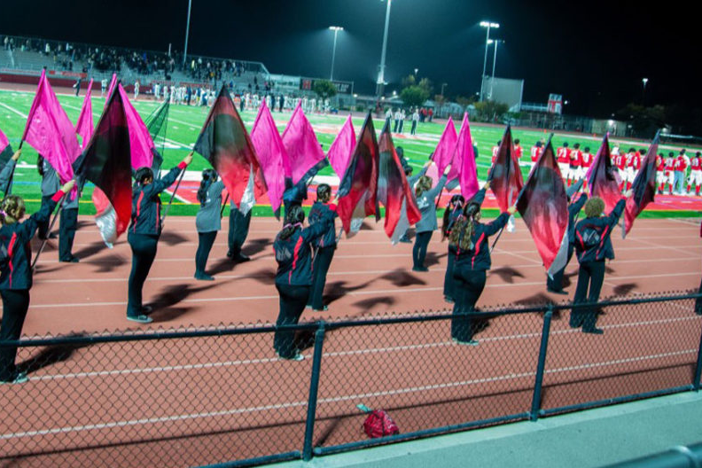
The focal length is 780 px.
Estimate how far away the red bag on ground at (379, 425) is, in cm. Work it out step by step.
Edges: (363, 428), (399, 428)
Physical span ~ 31.5 cm
Apparent span = 399 - 363 = 36 px
Depth = focal length * physical span / apparent span = 780 * 31.5 / 36 = 682.5 cm
